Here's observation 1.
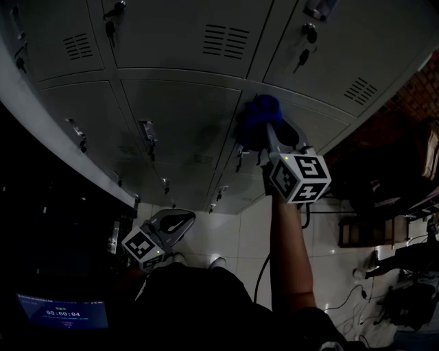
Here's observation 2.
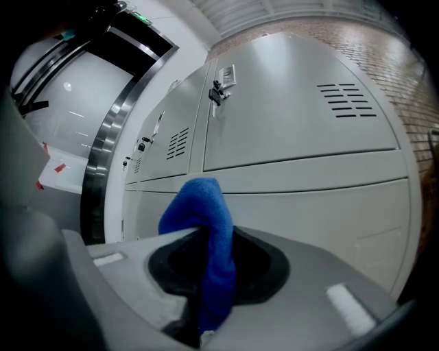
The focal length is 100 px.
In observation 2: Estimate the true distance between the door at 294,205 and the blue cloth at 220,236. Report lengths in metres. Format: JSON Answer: {"answer_m": 0.07}
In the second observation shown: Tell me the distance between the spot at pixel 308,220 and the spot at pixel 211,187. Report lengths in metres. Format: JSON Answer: {"answer_m": 0.10}
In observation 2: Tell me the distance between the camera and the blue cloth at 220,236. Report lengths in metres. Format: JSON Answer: {"answer_m": 0.09}
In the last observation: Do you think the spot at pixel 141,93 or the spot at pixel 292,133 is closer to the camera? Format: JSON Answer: {"answer": "spot at pixel 292,133"}
